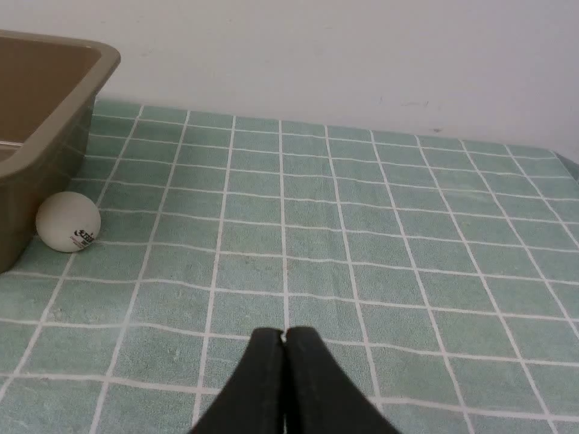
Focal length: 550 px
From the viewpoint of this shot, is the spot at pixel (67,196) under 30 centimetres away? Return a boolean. False
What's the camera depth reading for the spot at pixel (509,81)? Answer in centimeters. 58.8
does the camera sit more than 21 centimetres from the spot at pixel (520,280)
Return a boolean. True
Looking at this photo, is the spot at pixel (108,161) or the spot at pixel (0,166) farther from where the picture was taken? spot at pixel (108,161)
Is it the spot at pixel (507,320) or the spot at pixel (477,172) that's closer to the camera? spot at pixel (507,320)
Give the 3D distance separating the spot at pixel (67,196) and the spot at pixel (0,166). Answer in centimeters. 8.2
